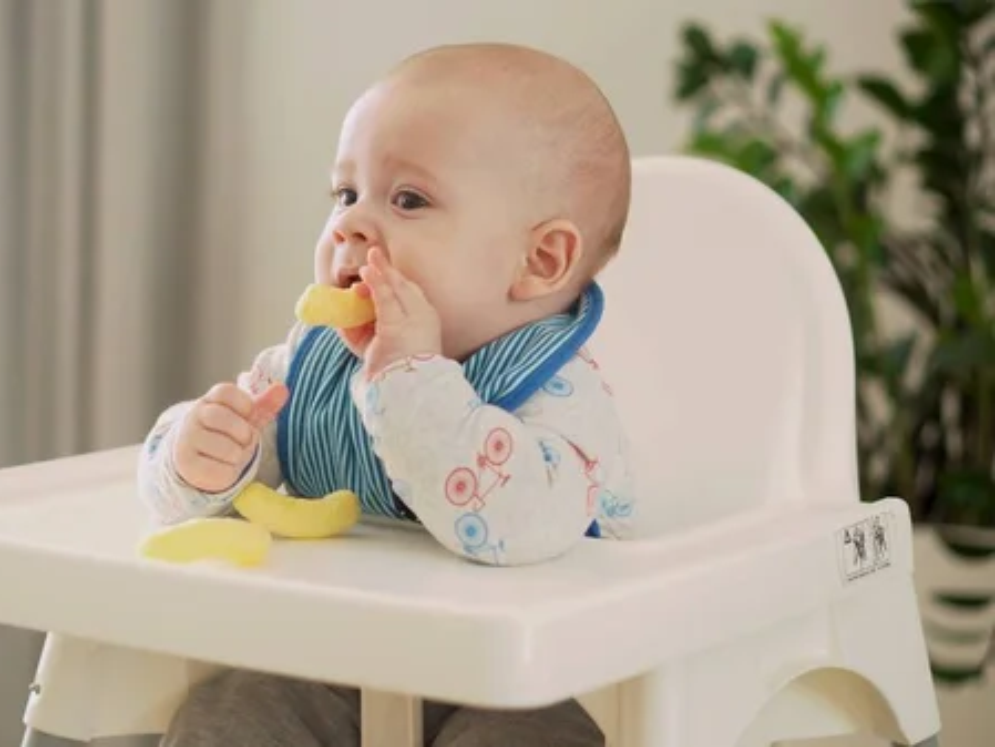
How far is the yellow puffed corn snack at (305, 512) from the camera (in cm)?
142.6
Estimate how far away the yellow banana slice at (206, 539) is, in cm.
135.6
